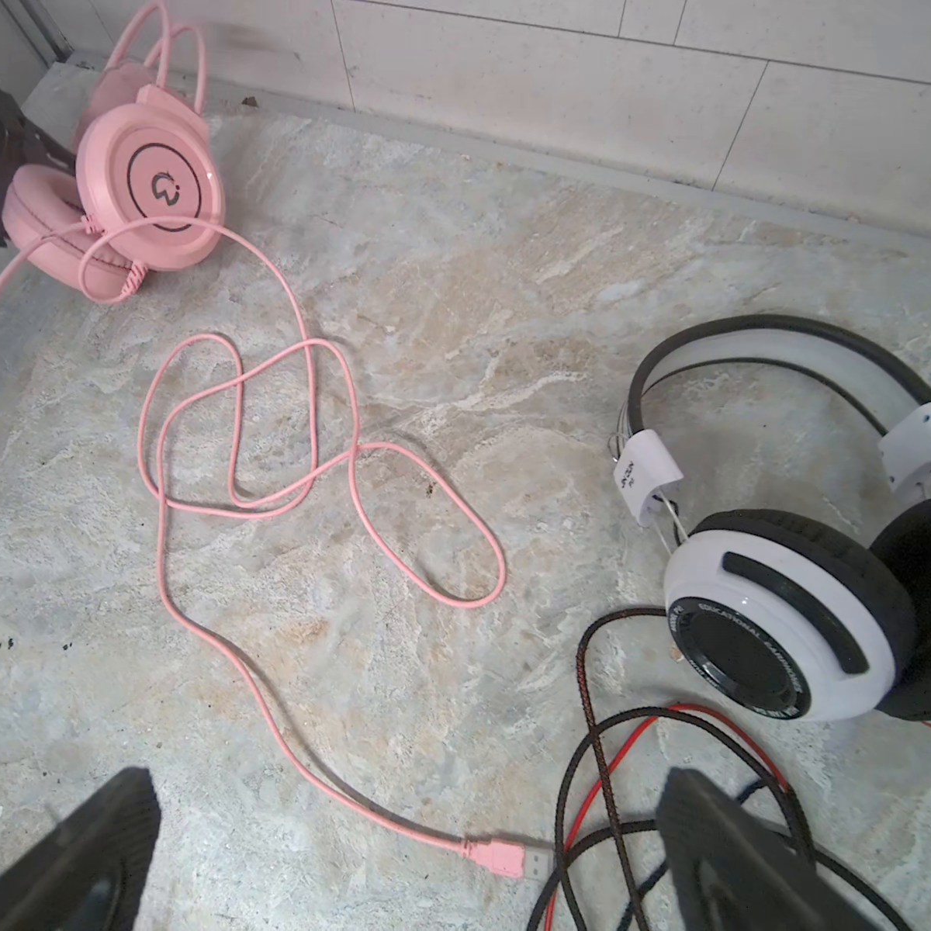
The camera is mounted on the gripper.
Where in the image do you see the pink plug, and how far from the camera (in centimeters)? (498, 856), 29.1 cm
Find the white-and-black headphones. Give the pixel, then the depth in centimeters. (815, 621), 21.5 cm
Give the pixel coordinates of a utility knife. I can't find the utility knife in this picture.
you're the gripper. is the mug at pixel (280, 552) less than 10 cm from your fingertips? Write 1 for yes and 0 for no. I'd need a view that shows the mug, and this one doesn't.
